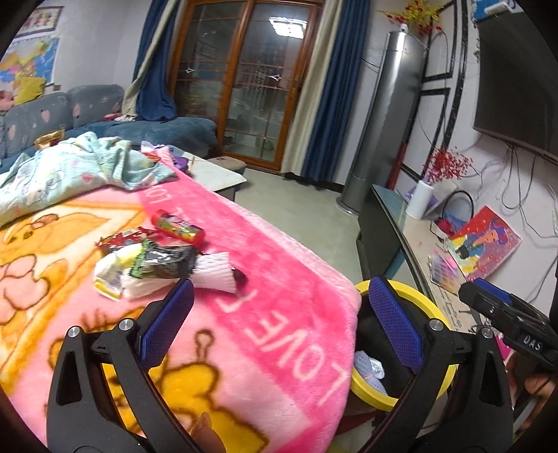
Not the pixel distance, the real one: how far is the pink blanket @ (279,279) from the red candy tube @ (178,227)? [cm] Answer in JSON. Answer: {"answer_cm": 16.3}
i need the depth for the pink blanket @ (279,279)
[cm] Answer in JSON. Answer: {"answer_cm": 28.1}
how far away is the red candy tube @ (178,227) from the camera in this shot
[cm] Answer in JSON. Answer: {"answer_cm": 29.0}
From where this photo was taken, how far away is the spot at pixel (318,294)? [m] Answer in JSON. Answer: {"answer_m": 0.268}
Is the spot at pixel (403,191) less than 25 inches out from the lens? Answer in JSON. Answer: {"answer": false}
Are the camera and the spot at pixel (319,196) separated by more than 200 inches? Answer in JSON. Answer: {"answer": false}
